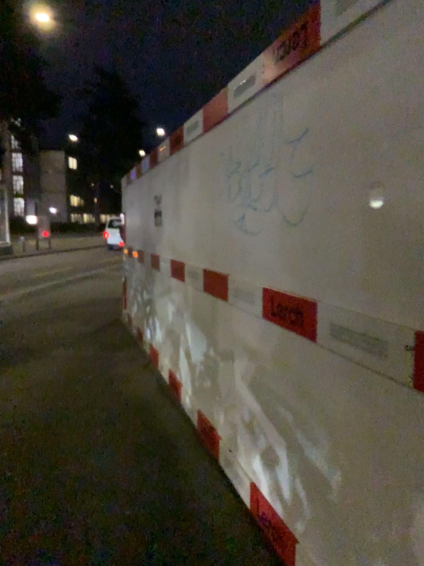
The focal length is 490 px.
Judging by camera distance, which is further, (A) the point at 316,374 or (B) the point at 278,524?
(B) the point at 278,524

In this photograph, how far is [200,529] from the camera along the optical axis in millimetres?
2288

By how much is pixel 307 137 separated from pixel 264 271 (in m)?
0.68

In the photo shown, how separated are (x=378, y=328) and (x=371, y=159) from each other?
478mm

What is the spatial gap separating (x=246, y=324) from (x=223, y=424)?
761 mm

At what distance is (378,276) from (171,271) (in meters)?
2.86

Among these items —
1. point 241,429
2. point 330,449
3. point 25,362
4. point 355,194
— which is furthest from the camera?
point 25,362

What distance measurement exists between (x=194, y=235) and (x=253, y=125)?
4.16 feet

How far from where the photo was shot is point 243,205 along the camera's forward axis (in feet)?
8.04

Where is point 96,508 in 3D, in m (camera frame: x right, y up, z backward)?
(-0.57, -1.12, -2.44)

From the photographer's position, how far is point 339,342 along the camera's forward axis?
159 cm

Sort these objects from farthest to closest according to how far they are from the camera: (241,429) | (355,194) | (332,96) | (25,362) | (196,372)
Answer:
(25,362), (196,372), (241,429), (332,96), (355,194)

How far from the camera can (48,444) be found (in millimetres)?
3117

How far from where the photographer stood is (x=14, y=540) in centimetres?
221

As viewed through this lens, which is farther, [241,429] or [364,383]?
[241,429]

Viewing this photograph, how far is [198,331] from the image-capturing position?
3397 millimetres

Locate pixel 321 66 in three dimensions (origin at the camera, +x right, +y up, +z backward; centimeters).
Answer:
(37, 73, -164)

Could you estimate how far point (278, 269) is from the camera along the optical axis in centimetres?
209

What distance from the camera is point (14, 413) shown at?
3.65m

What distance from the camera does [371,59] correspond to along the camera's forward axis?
137 centimetres

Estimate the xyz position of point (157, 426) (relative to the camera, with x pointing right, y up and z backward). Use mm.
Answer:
(-376, -993, -3397)

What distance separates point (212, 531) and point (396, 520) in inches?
45.5

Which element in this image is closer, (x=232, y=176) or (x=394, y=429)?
(x=394, y=429)
